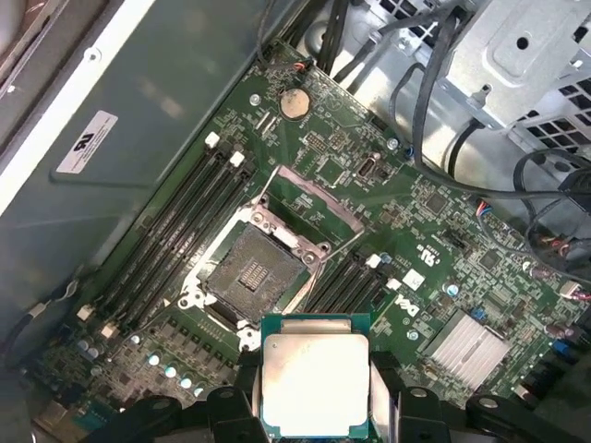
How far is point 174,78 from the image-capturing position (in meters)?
0.176

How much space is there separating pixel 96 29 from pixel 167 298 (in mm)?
198

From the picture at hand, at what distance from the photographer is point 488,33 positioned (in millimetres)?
176

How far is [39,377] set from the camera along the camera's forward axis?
0.270 meters

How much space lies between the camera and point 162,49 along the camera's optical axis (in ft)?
0.487

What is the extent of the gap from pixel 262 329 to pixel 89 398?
21.3 centimetres

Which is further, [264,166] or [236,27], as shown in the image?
[264,166]

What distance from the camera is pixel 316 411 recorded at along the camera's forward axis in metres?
0.144

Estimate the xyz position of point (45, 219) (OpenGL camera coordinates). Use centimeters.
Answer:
(-11.0, 0.3, -15.9)

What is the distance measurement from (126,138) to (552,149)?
273mm

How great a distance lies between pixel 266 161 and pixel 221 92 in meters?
0.055

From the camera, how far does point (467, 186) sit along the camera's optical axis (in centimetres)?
25.5

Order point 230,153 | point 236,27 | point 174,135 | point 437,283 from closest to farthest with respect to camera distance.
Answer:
point 236,27 < point 174,135 < point 230,153 < point 437,283

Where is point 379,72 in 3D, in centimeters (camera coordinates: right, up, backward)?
(6.2, 11.4, -27.0)

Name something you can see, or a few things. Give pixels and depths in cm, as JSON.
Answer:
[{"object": "socket", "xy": [254, 271], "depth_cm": 26.4}, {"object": "cpu", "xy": [314, 382], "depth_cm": 14.3}, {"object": "board", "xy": [369, 185], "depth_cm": 26.3}]

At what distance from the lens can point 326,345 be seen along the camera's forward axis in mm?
142

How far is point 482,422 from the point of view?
0.097 m

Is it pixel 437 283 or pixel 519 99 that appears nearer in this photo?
pixel 519 99
